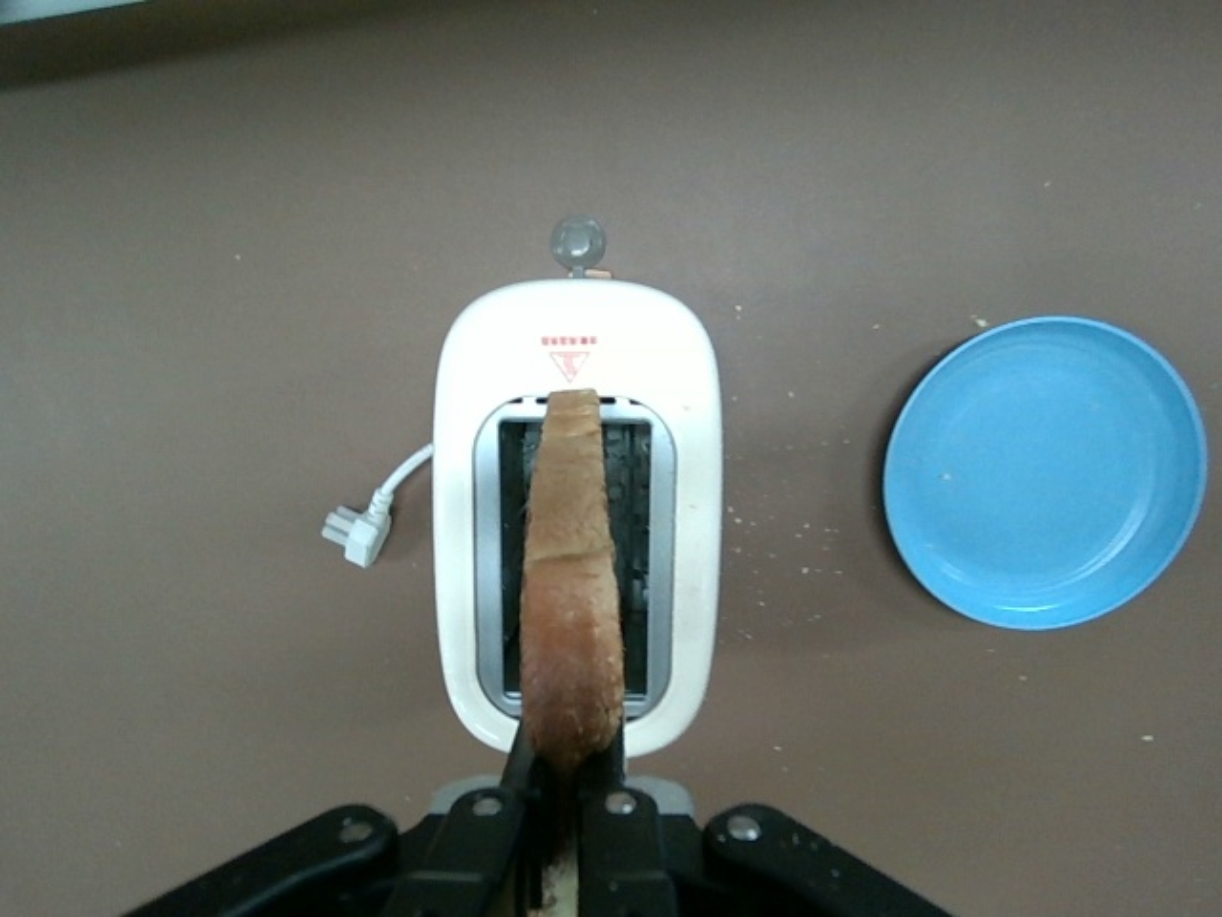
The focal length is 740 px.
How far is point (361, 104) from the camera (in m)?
0.452
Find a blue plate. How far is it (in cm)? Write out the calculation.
Location: (1045, 469)
Opposite edges: (1045, 318), (1045, 627)
Apparent size = 627 - 318 = 309 px
Real size ≈ 19.6 cm
Distance = focal length × real size / apparent size = 740 × 19.6 / 309 = 46.9 cm
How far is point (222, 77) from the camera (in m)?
0.450
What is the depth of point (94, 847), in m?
0.521
